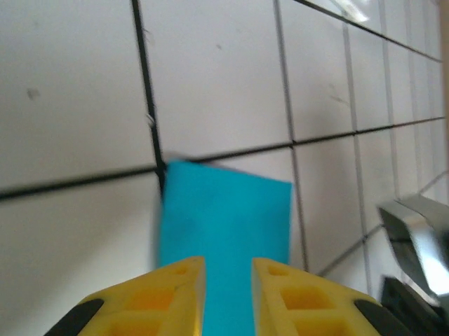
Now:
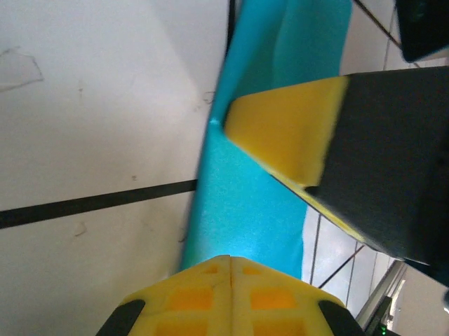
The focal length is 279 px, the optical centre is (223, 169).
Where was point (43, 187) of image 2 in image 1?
out of view
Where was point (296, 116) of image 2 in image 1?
out of view
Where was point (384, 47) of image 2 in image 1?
[351, 147]
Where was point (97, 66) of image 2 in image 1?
out of view
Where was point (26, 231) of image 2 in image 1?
out of view
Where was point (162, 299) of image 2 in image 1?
on the gripper
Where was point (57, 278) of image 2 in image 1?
out of view
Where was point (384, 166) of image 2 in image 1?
out of view
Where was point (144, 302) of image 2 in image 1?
on the gripper
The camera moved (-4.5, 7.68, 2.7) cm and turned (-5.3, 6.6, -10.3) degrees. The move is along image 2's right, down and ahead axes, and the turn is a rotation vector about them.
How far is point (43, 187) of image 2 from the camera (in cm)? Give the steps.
Match in image 1: out of view, so can't triangulate
Depth by eye ~ 6.2 cm
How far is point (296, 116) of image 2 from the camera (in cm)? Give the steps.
Match in image 1: out of view, so can't triangulate
Depth by eye ~ 8.3 cm
